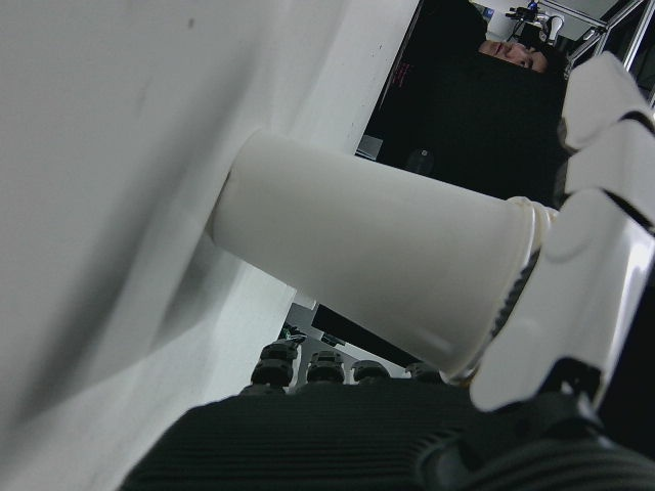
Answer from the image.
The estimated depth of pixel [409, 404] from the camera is 9 cm.
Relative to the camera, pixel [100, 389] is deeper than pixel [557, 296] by 6 cm.
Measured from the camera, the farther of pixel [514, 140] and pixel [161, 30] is pixel [514, 140].
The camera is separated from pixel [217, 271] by 21 cm.
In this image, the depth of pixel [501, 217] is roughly 15 cm.
